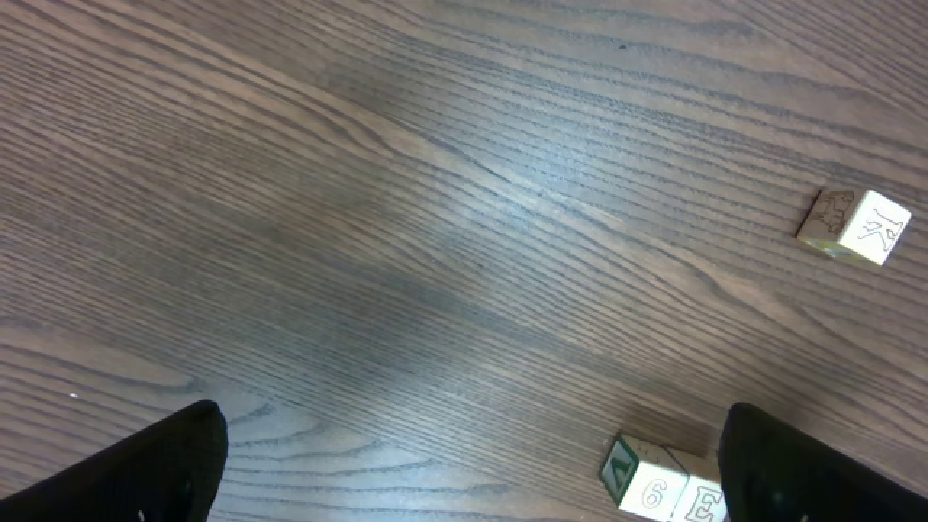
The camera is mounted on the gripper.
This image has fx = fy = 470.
How much left-right adjustment before the fingers are lined up with the block near 856,224?
Answer:
199 mm right or so.
lateral delta fingertips to the cube near 698,499
Answer:
About 127 mm right.
How far ahead along the tool axis is the cube near 698,499 from the TCP?
Answer:
100 mm more.
With 300 mm more along my pointing direction, would I still be short of the block near 856,224?
Answer:
No
